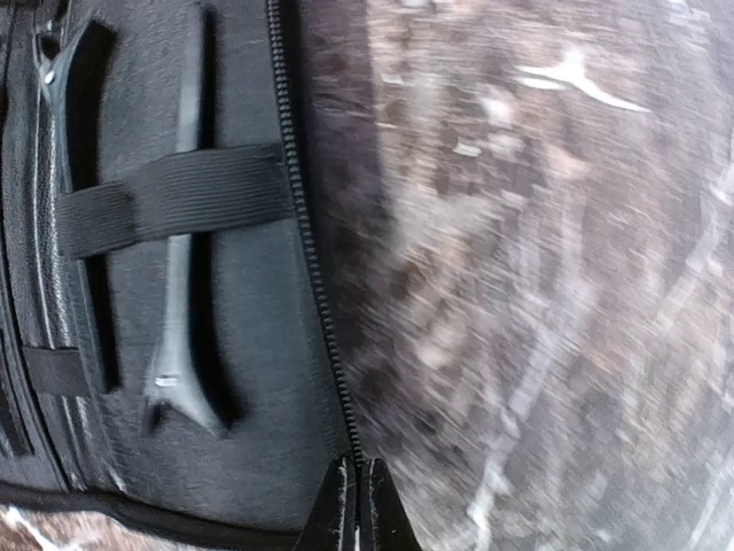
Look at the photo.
camera depth of point (545, 514): 16.0 cm.
deeper object, point (601, 525) vs point (430, 195): Point (601, 525).
estimated depth of point (627, 137): 13.9 cm.
